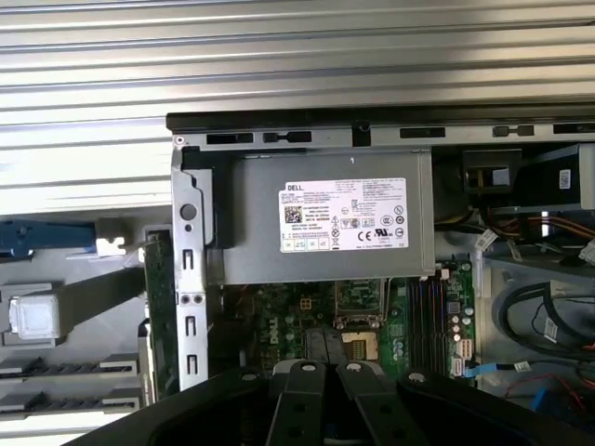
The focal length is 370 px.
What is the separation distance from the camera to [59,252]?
0.37 meters

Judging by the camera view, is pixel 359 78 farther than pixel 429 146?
Yes

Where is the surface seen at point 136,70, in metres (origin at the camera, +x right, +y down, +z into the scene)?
(-0.167, -0.163, 0.376)

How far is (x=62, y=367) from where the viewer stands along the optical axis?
363 mm

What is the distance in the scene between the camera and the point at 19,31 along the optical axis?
37.5 cm

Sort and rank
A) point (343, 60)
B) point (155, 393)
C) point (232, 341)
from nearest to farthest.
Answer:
point (232, 341), point (155, 393), point (343, 60)

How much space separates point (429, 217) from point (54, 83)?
0.39 meters

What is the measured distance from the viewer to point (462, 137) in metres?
0.21

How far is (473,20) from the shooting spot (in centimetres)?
37.6

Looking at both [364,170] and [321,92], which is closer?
[364,170]

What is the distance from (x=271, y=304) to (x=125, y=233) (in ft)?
0.54

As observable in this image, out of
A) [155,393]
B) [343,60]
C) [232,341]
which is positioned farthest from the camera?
[343,60]

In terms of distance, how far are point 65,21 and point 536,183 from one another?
18.31 inches

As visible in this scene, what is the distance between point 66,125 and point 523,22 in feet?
1.59

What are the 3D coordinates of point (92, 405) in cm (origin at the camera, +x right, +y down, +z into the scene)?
(-20.6, 17.9, 36.5)

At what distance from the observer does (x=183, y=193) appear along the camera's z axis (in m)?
0.21

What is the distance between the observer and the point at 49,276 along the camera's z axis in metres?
0.37

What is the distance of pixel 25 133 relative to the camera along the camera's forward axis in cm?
37.7

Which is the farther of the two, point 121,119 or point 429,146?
point 121,119

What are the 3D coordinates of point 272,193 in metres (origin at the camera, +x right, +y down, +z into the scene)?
(-0.015, -0.020, 0.223)

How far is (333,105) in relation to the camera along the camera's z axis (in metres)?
0.38

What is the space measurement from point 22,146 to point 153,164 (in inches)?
5.45

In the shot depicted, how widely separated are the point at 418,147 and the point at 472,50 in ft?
0.77
